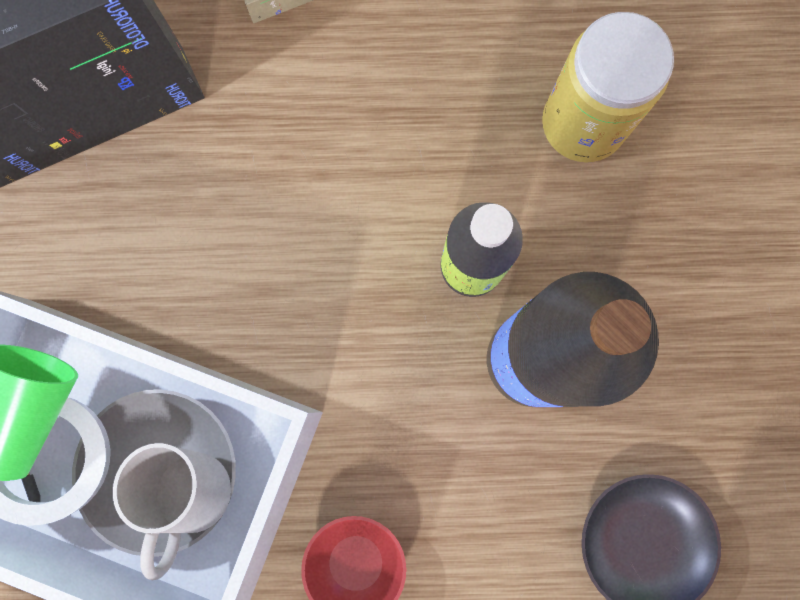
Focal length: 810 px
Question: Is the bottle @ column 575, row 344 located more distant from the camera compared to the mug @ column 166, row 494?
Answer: No.

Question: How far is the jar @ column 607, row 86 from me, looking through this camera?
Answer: 63.2 cm.

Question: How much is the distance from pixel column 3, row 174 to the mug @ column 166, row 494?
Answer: 33.7 cm.

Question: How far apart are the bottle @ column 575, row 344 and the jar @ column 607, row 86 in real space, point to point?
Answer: 25.4 cm.

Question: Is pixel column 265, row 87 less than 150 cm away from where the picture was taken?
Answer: Yes.

